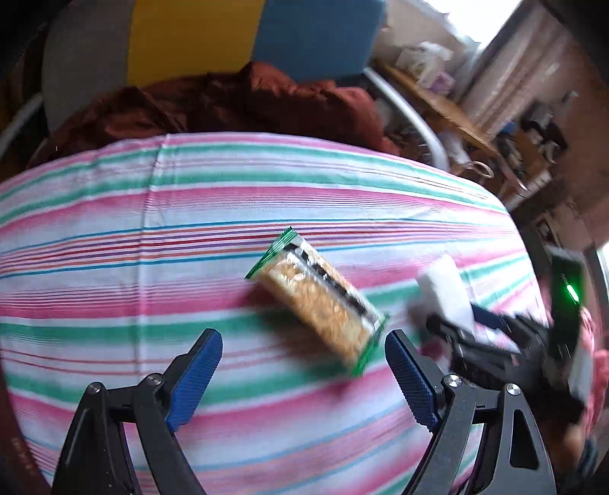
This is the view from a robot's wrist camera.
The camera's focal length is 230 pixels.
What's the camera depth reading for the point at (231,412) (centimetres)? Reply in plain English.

In this image, the depth of the point at (231,412) is roughly 12.9 cm.

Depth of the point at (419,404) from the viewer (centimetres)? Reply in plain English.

In camera coordinates, the point at (419,404) has a depth of 6.9 cm.

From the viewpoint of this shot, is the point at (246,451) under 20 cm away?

yes

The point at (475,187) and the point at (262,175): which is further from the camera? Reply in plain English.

When the point at (475,187) and the point at (262,175) are compared by camera distance, the farther is the point at (475,187).

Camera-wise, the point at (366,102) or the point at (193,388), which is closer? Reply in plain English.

Looking at the point at (366,102) and the point at (193,388), the camera sits closer to the point at (193,388).

